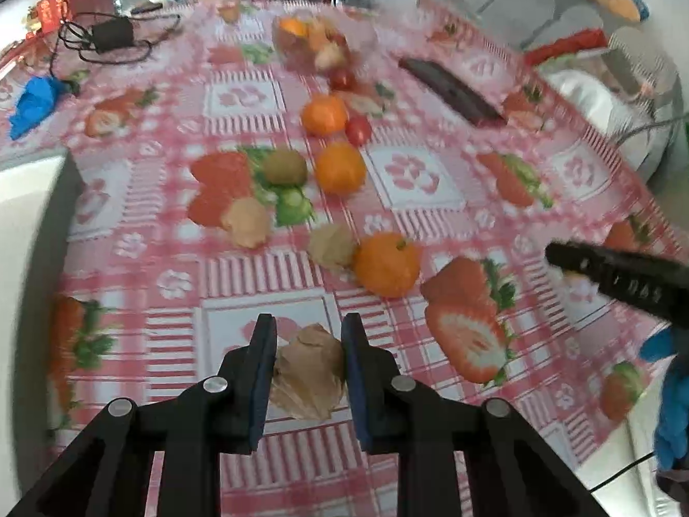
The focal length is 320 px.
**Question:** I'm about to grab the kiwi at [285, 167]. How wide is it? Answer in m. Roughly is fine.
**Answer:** 0.03 m

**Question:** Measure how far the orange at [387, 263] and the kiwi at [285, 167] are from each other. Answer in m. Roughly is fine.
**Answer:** 0.09 m

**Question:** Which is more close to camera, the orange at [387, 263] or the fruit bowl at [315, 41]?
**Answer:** the orange

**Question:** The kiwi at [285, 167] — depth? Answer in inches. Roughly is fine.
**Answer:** 8 in

